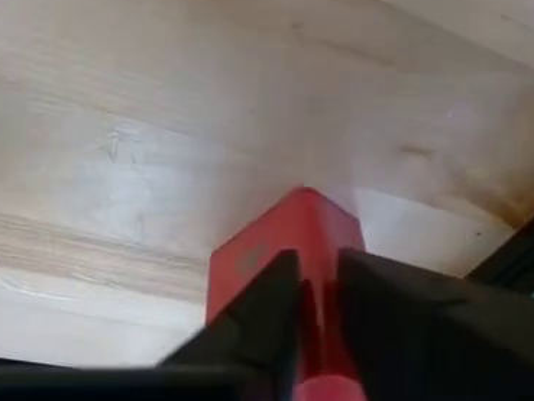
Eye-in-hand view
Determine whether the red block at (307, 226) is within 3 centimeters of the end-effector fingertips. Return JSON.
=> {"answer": true}
